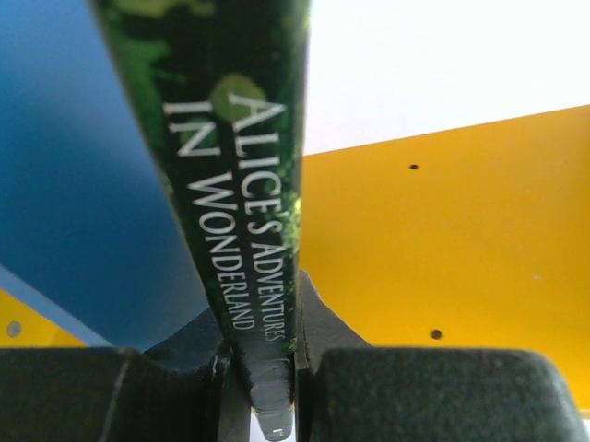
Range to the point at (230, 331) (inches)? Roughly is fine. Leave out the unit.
3
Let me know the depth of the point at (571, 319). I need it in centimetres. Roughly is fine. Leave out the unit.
19
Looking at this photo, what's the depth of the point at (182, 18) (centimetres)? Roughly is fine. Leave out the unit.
4
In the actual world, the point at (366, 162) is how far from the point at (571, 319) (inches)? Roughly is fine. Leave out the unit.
7
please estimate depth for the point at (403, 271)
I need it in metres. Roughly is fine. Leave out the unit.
0.23
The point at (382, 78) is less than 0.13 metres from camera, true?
no
